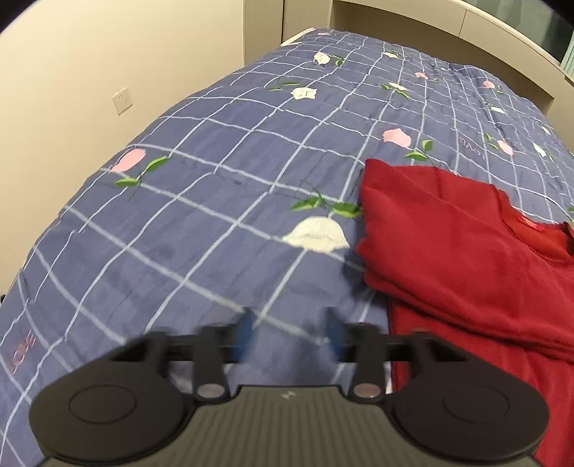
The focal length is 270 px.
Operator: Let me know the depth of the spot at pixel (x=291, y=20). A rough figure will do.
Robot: Roughly 112 cm
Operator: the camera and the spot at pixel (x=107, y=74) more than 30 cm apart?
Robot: Yes
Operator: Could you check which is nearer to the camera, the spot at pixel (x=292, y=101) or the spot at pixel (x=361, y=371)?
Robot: The spot at pixel (x=361, y=371)
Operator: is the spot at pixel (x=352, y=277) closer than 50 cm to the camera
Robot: Yes
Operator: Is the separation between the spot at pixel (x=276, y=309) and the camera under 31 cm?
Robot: Yes
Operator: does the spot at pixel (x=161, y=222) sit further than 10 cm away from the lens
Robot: Yes
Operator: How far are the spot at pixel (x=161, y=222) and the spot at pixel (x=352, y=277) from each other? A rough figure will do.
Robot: Roughly 17 cm
